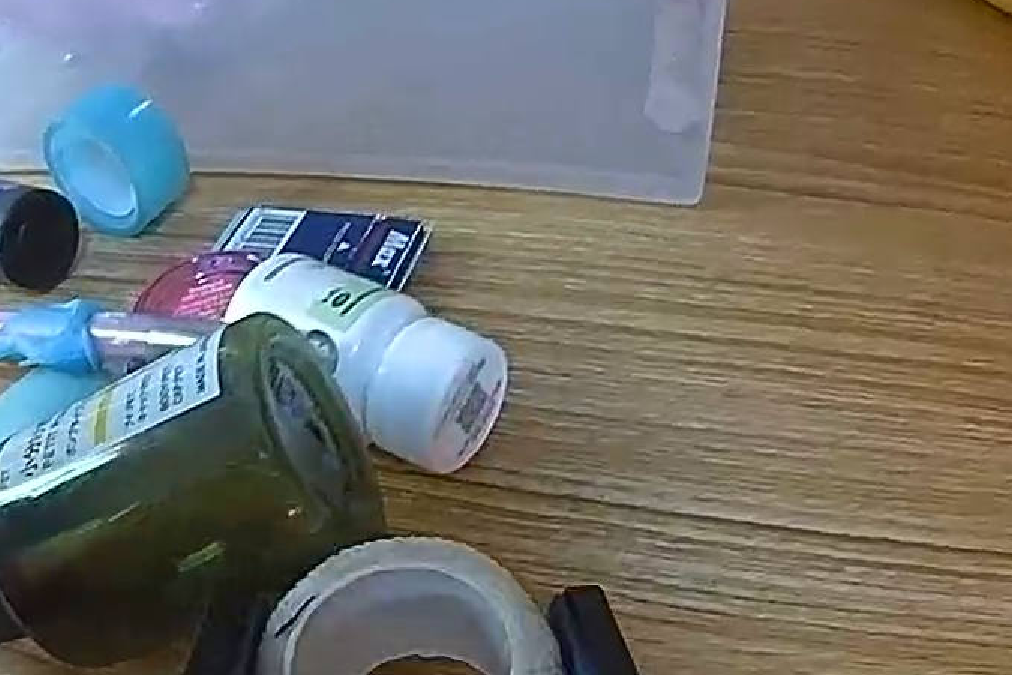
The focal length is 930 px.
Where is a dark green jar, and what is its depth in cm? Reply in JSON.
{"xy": [222, 470], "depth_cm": 11.9}
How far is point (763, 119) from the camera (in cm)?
24.3
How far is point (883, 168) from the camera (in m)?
0.22
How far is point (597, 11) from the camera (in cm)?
18.5
